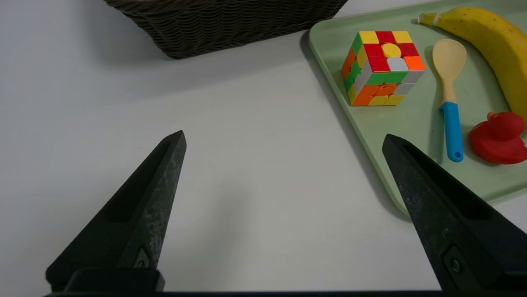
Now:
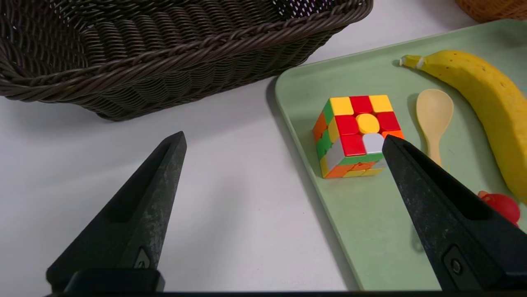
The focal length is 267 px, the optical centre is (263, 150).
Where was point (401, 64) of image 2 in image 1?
[418, 22]
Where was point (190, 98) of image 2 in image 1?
[237, 42]
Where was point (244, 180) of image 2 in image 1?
[284, 105]
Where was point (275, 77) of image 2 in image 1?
[307, 29]
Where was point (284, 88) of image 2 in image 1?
[317, 36]
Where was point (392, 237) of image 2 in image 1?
hidden
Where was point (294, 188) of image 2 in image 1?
[327, 113]
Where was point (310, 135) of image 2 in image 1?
[339, 74]
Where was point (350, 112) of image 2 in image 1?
[376, 42]
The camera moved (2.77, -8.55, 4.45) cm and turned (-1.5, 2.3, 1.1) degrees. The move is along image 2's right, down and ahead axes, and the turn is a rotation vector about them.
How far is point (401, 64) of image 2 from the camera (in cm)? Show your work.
Same point in image 1: (418, 22)
Lens distortion: small
Without the rotation = (418, 22) rotated by (1.5, -2.3, -1.1) degrees = (403, 13)
Parallax in y = 13 - 64 = -51 px
Pixels from centre = 13 - 150 = -137 px
Depth = (focal length * move down - pixels from centre * move ahead) / parallax = (267 * (-8.55) - (-137) * 4.45) / (-51) = (-2282.85 - (-609.65)) / (-51) = -1673.2 / (-51) = 32.8 cm
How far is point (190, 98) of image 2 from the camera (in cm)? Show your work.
Same point in image 1: (237, 42)
Lens distortion: small
Without the rotation = (237, 42) rotated by (1.5, -2.3, -1.1) degrees = (224, 34)
Parallax in y = 34 - 98 = -64 px
Pixels from centre = 34 - 150 = -116 px
Depth = (focal length * move down - pixels from centre * move ahead) / parallax = (267 * (-8.55) - (-116) * 4.45) / (-64) = (-2282.85 - (-516.2)) / (-64) = -1766.65 / (-64) = 27.6 cm
